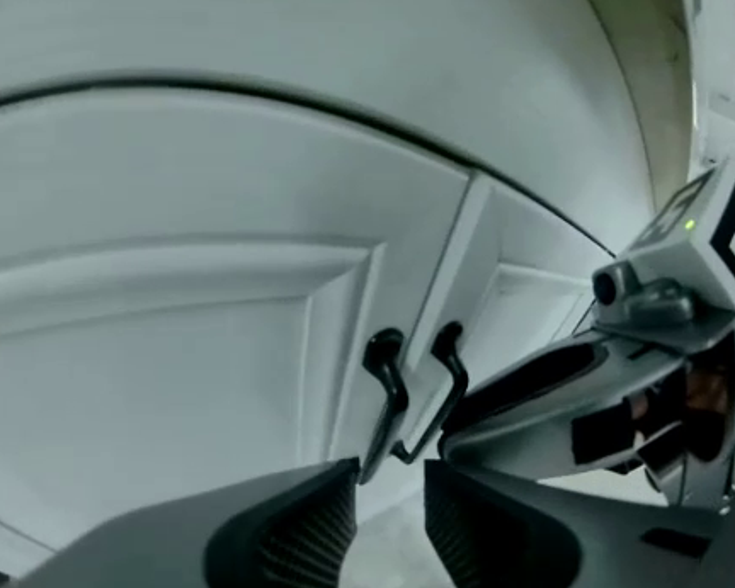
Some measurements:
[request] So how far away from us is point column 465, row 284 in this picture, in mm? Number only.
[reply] 122
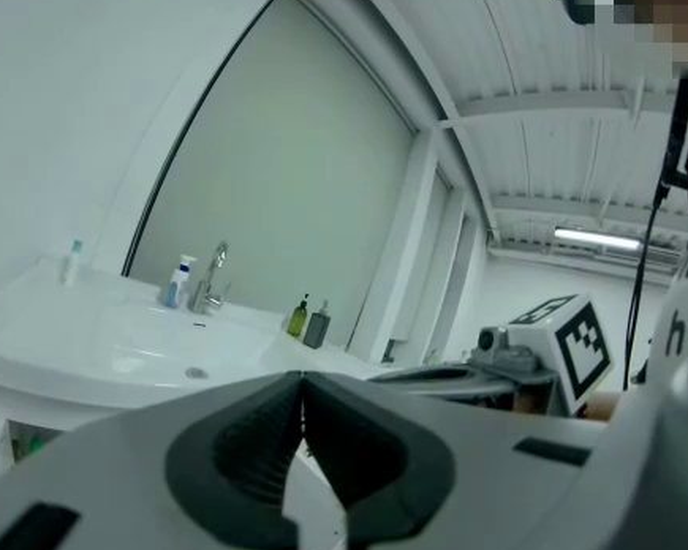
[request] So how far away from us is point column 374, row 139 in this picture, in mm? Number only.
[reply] 1574
